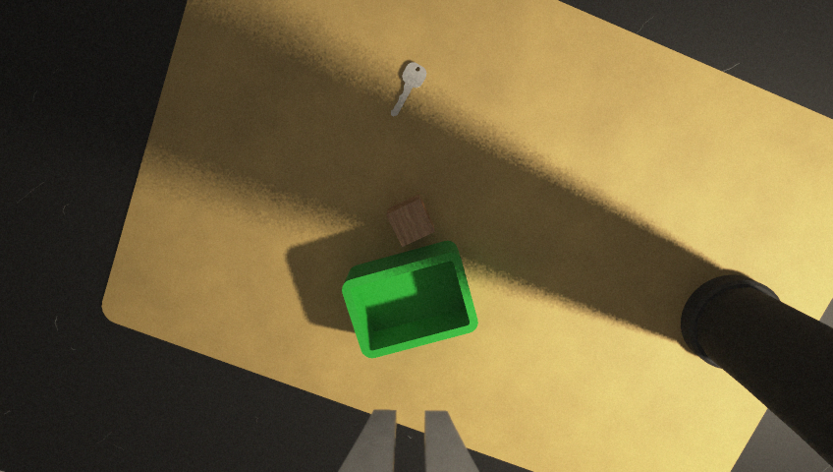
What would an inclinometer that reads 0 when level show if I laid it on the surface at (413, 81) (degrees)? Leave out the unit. 1
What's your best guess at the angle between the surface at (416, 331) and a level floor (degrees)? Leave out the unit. 90
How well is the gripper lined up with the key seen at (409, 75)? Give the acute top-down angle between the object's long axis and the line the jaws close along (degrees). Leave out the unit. 61
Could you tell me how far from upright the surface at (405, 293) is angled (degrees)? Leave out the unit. 90
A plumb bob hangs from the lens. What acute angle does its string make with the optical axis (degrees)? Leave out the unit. 12
